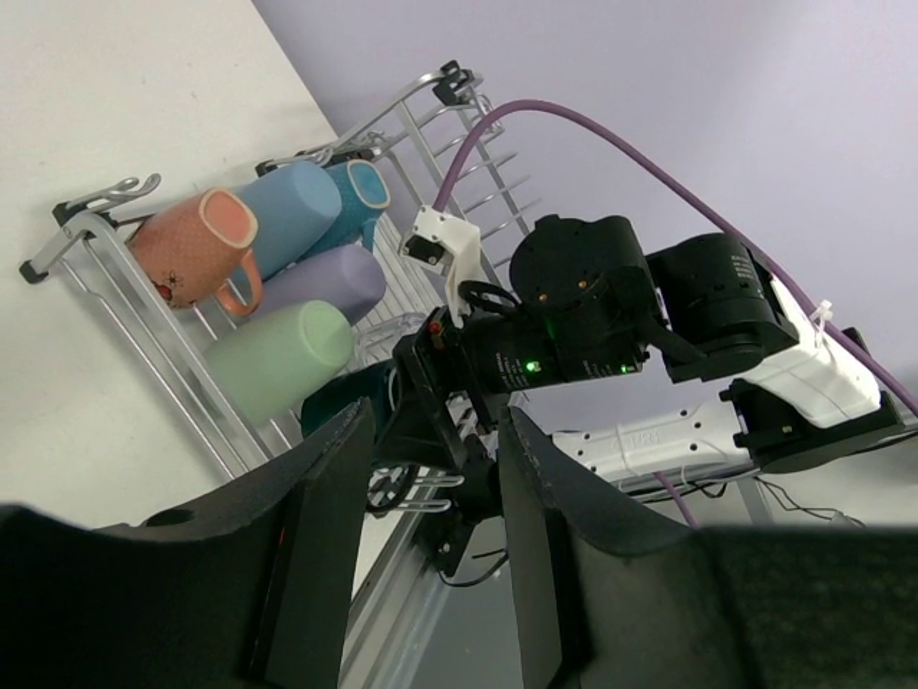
> remaining TCP advance to the light blue mug near (294, 201)?
Approx. 28.6 centimeters
> In this picture, the light blue mug near (294, 201) is left of the gripper or right?
Left
> The orange mug near (190, 247) — left of the gripper or not? Yes or no?
Yes
> how much further does the gripper need to advance to be level with the orange mug near (190, 247)
Approx. 21.2 centimeters
